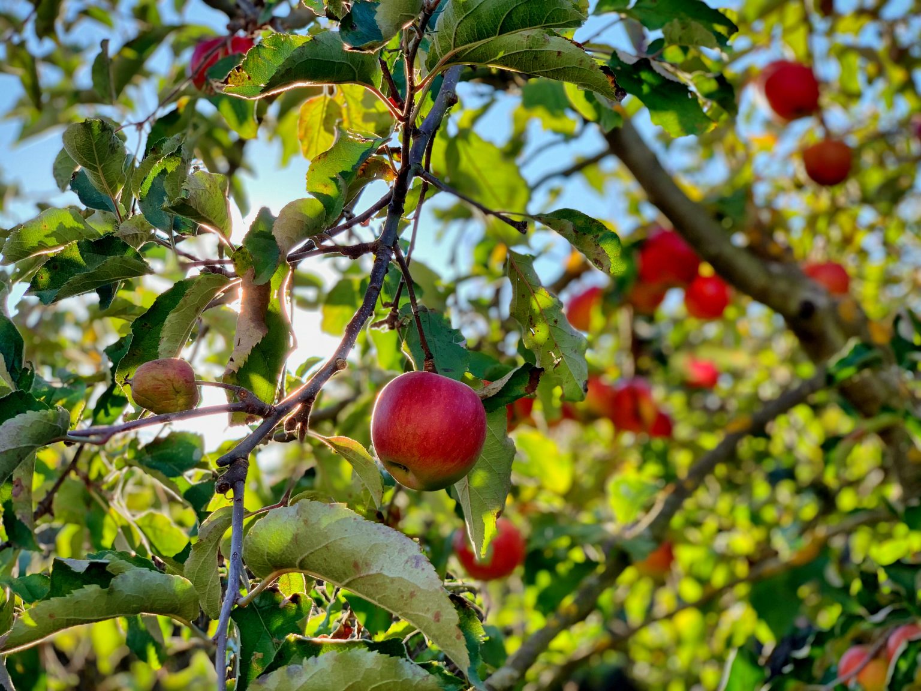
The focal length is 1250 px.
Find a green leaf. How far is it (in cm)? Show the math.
Pixel: (357, 565)
Edges: (261, 519), (457, 616)
Apparent size = sqrt((457 - 261)**2 + (616 - 519)**2) = 219 px
Actual size ~ 12.0 cm
Depth = focal length * actual size / apparent size = 1250 * 12.0 / 219 = 68.5 cm
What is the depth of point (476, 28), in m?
0.73
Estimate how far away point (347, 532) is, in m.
0.69
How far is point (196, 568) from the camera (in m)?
0.73
